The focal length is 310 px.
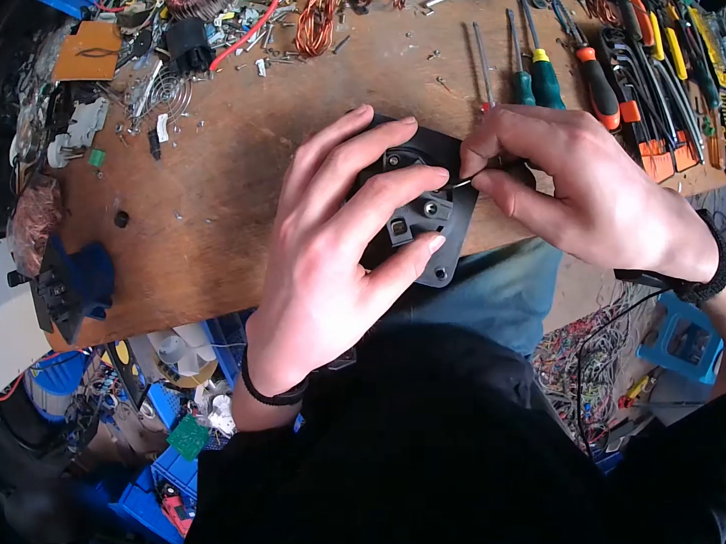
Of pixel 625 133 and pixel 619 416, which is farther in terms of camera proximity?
pixel 619 416

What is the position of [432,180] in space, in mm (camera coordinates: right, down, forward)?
(38, -51, 162)

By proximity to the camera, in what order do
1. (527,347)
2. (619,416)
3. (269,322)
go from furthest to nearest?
(619,416), (527,347), (269,322)

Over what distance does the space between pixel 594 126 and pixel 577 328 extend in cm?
123.5

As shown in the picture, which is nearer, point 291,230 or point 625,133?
point 291,230

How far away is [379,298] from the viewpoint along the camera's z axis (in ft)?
0.596

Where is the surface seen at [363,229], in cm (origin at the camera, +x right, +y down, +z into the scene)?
(0.0, -2.1, 15.3)

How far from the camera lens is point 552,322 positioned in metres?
1.035

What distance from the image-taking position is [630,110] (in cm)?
21.2

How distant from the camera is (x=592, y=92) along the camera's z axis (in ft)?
0.754

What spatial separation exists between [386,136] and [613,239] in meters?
0.140

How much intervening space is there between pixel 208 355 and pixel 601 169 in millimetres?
871

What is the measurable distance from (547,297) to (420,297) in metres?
0.243

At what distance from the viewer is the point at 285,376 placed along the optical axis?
7.90 inches

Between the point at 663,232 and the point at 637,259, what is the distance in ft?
0.080

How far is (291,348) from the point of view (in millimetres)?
183

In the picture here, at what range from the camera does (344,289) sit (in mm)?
167

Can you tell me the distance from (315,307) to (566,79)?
0.361 m

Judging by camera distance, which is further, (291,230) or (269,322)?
(269,322)

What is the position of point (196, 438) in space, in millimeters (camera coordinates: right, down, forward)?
(-626, 600, 868)

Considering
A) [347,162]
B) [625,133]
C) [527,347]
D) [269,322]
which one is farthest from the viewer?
[527,347]

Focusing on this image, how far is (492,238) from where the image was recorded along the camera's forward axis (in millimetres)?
289

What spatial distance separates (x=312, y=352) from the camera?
0.608 feet
